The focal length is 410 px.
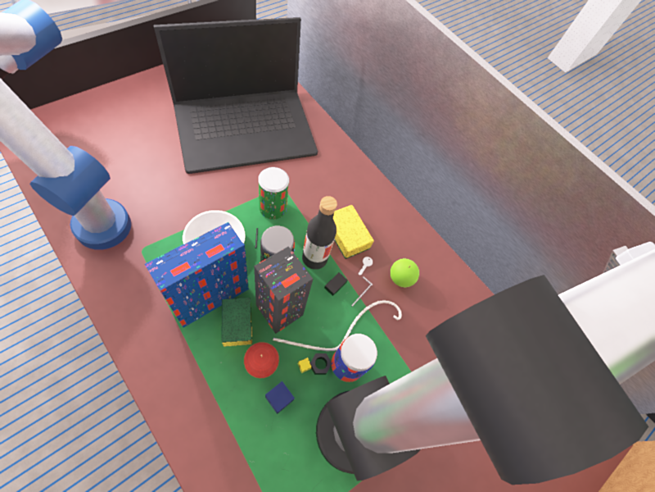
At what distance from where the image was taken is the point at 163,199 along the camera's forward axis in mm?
959

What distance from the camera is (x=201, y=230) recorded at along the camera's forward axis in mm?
925

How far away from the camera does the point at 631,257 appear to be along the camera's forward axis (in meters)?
0.607

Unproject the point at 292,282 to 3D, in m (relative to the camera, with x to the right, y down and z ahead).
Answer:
(-0.059, 0.062, 0.687)

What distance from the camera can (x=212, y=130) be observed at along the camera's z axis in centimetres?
105.6

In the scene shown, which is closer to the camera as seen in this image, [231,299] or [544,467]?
[544,467]

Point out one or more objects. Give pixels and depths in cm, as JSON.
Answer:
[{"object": "cube", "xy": [279, 397], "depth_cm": 75.8}, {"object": "box", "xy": [201, 273], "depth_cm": 68.5}, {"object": "bottle", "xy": [320, 235], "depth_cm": 79.8}, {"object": "block", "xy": [336, 284], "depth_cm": 90.4}]

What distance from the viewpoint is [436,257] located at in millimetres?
989

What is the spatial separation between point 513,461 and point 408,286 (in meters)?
0.643

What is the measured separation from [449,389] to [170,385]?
60.6cm

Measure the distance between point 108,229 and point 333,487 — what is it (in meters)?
0.687

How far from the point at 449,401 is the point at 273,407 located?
0.507 metres

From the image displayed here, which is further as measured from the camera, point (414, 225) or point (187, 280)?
point (414, 225)

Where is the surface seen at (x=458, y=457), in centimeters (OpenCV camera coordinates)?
(25.6, 41.0, 79.0)

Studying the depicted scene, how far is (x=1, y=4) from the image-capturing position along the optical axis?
2.096 m

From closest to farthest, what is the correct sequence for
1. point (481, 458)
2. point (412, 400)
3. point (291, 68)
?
point (412, 400) → point (481, 458) → point (291, 68)

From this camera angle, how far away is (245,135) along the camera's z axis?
106.5 centimetres

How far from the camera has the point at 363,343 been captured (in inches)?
29.33
